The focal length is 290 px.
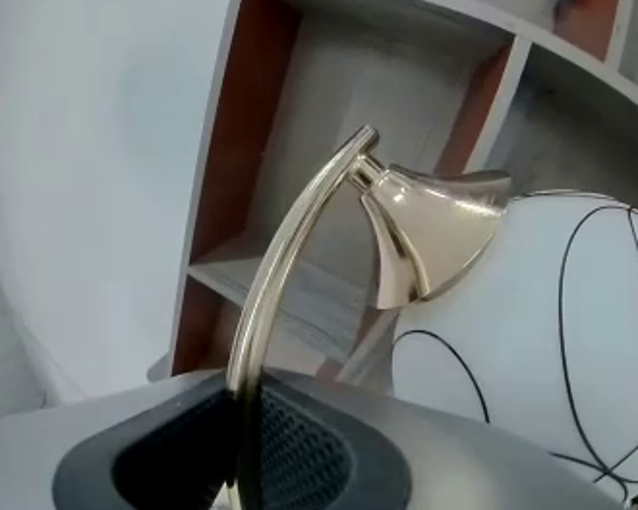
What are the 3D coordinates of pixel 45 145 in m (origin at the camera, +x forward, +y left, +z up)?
(0.529, 0.718, 0.280)

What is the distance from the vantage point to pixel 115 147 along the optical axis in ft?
1.492

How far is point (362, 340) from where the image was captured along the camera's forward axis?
0.291m

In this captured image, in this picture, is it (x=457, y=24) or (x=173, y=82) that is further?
(x=173, y=82)

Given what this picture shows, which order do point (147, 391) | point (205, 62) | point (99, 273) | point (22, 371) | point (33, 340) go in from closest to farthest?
point (147, 391) → point (205, 62) → point (99, 273) → point (33, 340) → point (22, 371)

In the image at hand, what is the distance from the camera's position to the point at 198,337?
47.4cm

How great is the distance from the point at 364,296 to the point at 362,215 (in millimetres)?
111

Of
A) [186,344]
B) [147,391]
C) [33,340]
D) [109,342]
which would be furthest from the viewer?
[33,340]

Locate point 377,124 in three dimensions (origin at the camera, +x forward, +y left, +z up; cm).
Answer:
(32.2, -7.2, 14.9)

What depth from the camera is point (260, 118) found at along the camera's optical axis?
316 millimetres

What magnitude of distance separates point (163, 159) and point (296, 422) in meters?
0.484

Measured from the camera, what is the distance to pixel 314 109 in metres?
0.334

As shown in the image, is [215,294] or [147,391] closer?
[147,391]

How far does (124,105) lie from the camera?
408 millimetres

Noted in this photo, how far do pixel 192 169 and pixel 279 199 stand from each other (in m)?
0.160

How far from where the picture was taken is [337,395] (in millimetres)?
93

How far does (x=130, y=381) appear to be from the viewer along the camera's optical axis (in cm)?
82.7

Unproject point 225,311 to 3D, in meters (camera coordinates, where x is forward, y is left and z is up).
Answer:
(0.524, 0.171, -0.109)

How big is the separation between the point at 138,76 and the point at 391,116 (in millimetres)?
418

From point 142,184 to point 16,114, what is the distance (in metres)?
0.647

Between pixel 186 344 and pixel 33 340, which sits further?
pixel 33 340

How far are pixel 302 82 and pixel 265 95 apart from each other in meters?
0.055

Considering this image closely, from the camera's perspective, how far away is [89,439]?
0.168ft
